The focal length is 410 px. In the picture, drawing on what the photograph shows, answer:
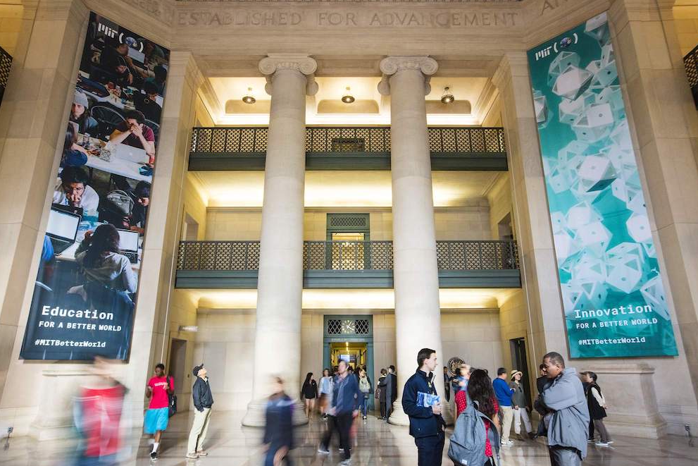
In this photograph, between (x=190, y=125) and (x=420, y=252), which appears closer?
(x=420, y=252)

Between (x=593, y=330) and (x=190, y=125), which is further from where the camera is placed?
(x=190, y=125)

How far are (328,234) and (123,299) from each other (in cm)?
792

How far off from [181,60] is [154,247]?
21.3ft

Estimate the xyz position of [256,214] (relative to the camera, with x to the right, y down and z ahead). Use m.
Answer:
(-3.82, -0.75, 16.93)

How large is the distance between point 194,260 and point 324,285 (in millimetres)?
4571

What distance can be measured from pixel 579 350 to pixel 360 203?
934 centimetres

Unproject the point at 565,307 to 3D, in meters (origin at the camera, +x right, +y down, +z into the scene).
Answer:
(5.90, 2.01, 11.14)

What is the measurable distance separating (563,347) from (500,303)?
466 cm

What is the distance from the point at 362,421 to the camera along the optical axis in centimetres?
1155

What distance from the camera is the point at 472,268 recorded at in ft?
49.3

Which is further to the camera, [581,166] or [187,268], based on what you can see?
[187,268]

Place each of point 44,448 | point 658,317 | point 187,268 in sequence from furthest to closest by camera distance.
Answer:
point 187,268 → point 658,317 → point 44,448

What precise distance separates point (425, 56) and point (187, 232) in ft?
36.0

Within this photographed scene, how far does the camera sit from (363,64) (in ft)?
47.6

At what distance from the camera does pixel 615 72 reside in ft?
38.3

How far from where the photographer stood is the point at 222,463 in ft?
21.6

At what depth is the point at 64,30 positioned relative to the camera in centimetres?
1125

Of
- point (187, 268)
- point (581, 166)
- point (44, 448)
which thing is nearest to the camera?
point (44, 448)

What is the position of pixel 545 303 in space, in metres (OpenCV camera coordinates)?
(5.50, 1.97, 11.45)

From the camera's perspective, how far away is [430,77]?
14.4m

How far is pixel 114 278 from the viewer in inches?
429

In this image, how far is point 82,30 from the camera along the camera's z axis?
11.8m
